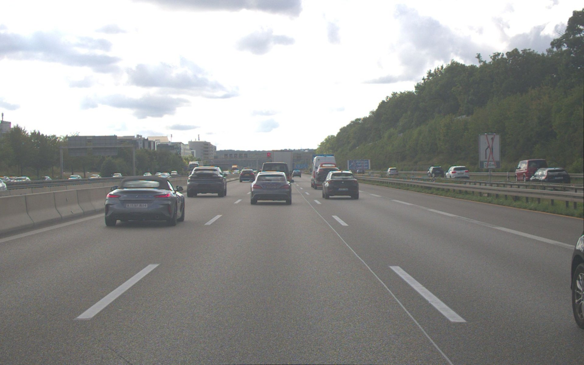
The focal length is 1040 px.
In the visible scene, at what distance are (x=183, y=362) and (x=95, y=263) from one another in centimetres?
879

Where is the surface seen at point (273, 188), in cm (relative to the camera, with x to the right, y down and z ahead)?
(-68, 38, 4305)

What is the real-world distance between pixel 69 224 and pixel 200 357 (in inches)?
778

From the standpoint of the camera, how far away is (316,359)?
838 cm

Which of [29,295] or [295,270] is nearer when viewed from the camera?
[29,295]

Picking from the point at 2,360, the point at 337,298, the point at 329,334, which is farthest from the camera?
the point at 337,298

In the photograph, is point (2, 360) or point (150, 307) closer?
point (2, 360)

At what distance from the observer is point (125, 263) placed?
16.7 meters

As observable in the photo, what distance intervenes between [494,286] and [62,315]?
5.82 m

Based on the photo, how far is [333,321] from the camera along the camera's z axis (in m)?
10.5

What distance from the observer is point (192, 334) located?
9612mm

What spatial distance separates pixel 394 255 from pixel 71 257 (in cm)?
562

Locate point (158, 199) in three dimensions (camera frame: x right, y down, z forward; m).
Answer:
(-3.20, 0.49, 25.31)

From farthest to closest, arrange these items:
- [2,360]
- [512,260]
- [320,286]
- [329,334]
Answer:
1. [512,260]
2. [320,286]
3. [329,334]
4. [2,360]

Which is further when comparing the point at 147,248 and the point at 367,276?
the point at 147,248

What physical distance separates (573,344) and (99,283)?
685 centimetres

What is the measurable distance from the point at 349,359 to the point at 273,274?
6.82 meters

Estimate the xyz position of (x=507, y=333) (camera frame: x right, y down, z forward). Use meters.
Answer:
(2.04, 1.45, 9.79)

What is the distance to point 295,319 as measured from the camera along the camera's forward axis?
10.6m

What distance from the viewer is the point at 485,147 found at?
200ft

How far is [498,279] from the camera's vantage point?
1459 cm

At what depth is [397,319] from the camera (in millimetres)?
10709

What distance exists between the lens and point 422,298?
40.8 ft
